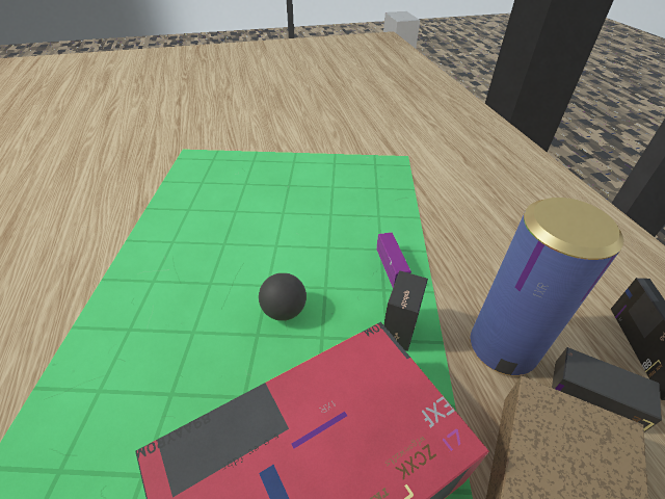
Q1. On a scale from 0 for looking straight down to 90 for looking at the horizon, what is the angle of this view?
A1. 46°

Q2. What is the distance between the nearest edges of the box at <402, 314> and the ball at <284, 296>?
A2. 6.7 centimeters

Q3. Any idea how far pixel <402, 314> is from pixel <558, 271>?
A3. 10.5 centimeters

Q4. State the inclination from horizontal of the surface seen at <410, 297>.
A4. 0°

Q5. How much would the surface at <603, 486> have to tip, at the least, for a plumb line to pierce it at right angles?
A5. 0°

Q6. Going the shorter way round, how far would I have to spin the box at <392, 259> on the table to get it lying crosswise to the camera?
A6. 78°

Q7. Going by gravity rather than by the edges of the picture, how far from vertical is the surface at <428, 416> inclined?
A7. 90°

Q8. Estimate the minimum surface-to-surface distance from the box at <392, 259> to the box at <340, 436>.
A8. 7.8 centimeters

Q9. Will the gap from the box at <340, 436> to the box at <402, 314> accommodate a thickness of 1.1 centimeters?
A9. Yep

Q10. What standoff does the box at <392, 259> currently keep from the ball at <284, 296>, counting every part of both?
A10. 8.1 centimeters

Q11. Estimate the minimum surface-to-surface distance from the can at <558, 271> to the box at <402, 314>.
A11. 4.4 centimeters

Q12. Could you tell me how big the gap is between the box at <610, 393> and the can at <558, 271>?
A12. 1.2 centimeters

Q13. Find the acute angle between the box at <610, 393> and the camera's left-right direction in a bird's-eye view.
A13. 29°

